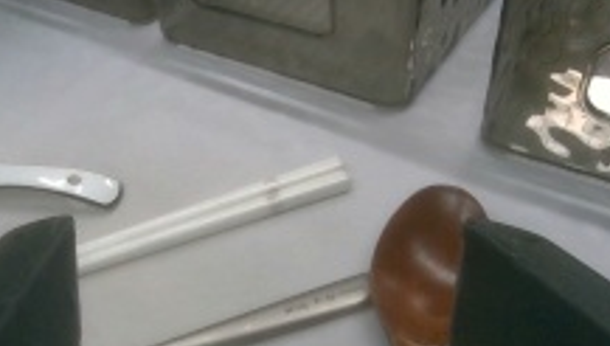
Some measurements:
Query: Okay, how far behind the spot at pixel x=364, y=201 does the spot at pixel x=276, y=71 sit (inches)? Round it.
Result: 2in
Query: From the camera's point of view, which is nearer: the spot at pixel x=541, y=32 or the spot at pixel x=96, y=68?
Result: the spot at pixel x=541, y=32
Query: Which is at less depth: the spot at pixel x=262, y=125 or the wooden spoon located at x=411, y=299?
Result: the wooden spoon located at x=411, y=299
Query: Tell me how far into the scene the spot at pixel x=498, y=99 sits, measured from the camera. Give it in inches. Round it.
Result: 10in
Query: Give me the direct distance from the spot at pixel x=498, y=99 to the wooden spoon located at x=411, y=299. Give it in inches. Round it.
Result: 4in
